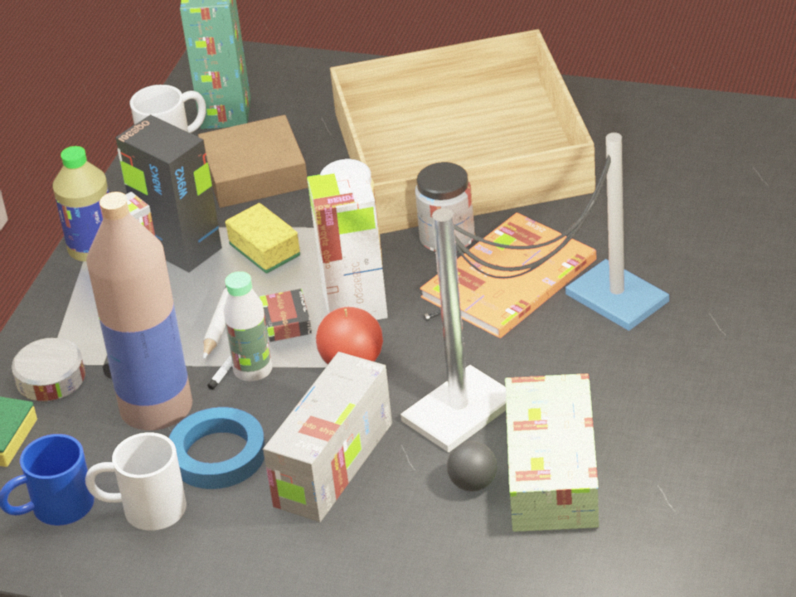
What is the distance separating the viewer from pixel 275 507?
2482 millimetres

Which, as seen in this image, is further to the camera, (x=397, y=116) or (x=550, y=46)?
(x=550, y=46)

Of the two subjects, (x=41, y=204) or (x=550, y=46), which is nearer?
(x=41, y=204)

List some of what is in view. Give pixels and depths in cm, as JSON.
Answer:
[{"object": "ball", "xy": [471, 466], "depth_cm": 244.1}, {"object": "box", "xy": [347, 241], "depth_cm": 263.4}]

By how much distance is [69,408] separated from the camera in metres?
2.64

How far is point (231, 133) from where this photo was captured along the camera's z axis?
297.9 centimetres

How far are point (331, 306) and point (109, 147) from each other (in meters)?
1.81

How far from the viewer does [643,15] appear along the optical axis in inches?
181.65

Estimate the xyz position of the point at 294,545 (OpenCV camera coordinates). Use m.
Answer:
(-0.115, 0.275, 2.437)

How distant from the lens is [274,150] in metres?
2.94

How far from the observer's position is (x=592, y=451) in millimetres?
2422

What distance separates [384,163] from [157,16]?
1918mm

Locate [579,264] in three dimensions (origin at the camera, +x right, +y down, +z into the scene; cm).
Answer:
(22.8, -4.2, 275.0)

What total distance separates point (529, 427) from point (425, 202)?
41.7 cm

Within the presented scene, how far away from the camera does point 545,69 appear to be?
303.0 cm

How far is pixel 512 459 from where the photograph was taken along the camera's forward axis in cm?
242.2

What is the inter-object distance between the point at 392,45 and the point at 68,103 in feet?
2.25

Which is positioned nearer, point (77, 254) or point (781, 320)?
point (781, 320)
